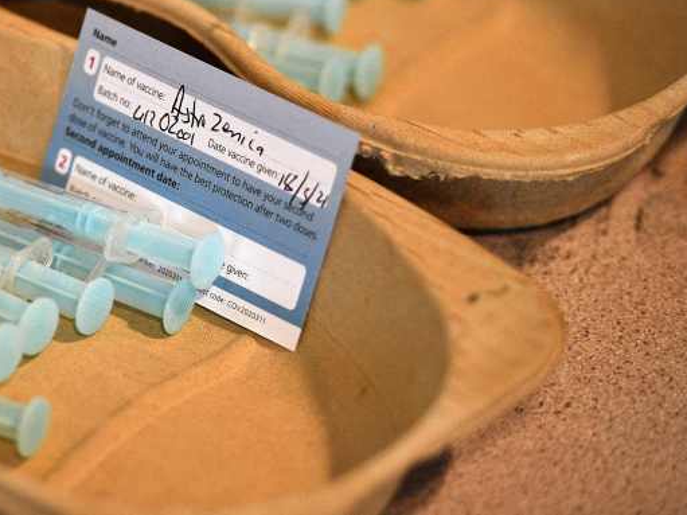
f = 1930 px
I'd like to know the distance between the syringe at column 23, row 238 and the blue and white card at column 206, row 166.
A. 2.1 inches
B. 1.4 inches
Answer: A. 2.1 inches
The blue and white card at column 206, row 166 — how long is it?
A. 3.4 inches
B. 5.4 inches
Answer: A. 3.4 inches
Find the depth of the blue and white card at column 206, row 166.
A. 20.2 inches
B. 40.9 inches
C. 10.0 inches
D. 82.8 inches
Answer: A. 20.2 inches
